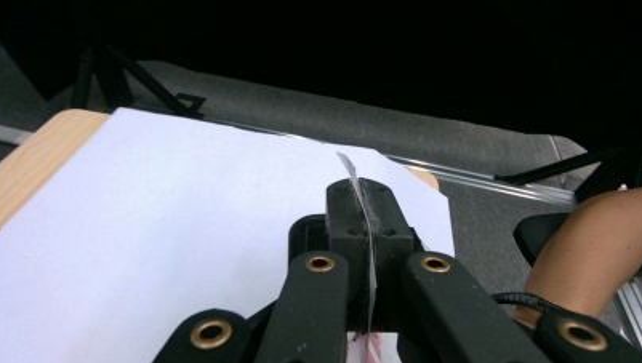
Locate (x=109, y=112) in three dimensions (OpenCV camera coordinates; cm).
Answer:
(-97.1, -31.6, 160.4)

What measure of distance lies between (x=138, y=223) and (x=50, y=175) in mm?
173

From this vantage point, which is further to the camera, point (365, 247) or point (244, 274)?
point (244, 274)

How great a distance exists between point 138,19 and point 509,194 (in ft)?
5.315

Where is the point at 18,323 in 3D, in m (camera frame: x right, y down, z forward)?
(-0.280, 0.132, 0.321)

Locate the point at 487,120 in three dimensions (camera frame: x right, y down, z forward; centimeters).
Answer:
(65.9, -24.0, 136.3)

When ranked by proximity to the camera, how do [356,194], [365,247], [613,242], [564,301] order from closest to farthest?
1. [365,247]
2. [356,194]
3. [564,301]
4. [613,242]

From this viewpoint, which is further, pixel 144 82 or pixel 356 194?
pixel 144 82

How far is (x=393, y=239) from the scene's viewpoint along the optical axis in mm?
82

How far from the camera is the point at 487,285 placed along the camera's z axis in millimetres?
1112

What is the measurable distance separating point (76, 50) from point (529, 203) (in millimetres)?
1918

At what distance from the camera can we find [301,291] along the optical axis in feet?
0.210

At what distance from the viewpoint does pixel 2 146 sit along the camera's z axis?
4.563 feet

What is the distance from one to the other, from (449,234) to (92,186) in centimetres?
44.9

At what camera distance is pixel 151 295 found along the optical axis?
0.350 m

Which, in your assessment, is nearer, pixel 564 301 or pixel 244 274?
pixel 564 301

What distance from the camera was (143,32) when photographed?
1.390 metres

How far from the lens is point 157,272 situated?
1.202ft

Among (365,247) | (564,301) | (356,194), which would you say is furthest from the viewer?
(564,301)

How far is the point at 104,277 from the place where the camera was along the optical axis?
35.7cm

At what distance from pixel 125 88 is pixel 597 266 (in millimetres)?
1803

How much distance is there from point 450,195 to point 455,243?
226mm

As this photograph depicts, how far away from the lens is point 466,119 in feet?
4.527
